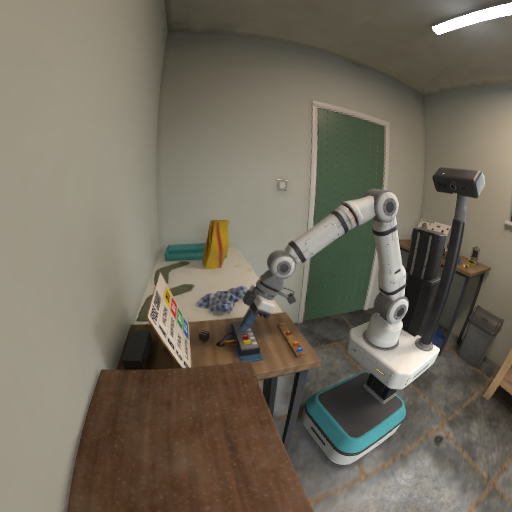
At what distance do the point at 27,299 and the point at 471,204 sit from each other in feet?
9.469

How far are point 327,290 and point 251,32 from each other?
7.976 ft

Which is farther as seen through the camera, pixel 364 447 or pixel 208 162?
pixel 208 162

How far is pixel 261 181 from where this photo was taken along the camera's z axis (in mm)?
1776

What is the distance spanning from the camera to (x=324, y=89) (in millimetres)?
1648

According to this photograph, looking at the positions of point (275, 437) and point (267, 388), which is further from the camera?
point (267, 388)

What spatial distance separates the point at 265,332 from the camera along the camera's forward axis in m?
0.787

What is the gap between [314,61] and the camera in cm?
154.3

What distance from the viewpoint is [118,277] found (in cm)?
71.8

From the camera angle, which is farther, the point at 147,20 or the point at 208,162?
the point at 208,162

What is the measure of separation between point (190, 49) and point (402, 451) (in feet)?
10.008

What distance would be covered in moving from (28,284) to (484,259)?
9.286ft

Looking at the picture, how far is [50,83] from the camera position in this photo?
8.89 inches

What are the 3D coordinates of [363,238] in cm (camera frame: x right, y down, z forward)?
(106.1, -17.3, 219.1)

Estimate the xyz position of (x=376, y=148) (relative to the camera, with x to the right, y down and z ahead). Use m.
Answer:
(1.161, -1.036, 1.938)

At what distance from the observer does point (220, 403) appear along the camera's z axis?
410 millimetres

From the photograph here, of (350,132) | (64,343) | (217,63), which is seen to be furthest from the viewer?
(350,132)

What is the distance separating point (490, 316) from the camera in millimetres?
1281

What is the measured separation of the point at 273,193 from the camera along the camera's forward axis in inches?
71.99

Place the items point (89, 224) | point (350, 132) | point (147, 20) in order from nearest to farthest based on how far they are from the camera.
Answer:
point (89, 224) → point (147, 20) → point (350, 132)

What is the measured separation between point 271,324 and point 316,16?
1962mm

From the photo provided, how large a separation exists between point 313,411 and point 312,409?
13 mm

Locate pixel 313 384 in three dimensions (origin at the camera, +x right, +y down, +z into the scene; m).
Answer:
(0.407, 0.909, 1.489)
